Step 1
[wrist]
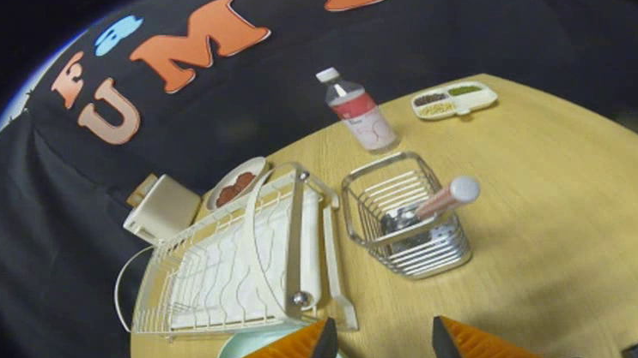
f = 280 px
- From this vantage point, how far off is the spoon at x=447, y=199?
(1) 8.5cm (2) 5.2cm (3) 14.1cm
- (3)
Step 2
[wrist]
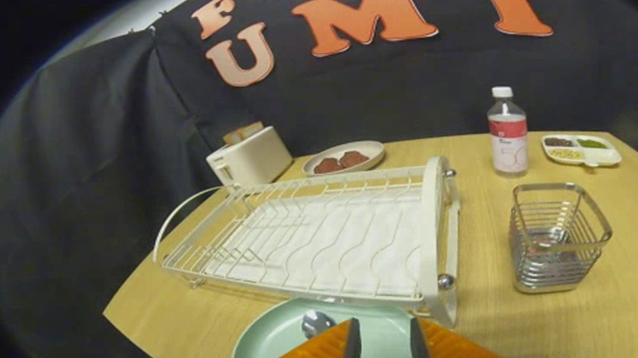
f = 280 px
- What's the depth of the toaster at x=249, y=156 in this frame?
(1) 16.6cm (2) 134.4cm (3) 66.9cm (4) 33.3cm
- (3)
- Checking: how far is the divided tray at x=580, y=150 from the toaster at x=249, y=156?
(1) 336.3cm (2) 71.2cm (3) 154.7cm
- (2)
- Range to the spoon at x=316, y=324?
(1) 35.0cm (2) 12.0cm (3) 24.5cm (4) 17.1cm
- (3)
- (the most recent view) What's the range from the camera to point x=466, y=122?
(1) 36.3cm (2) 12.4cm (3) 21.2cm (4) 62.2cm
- (4)
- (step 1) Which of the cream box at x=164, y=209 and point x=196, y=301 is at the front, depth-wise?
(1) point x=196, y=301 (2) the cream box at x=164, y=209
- (1)
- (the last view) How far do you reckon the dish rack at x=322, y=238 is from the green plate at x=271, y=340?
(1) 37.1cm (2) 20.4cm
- (2)
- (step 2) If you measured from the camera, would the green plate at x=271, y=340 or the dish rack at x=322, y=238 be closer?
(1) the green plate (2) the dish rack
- (1)
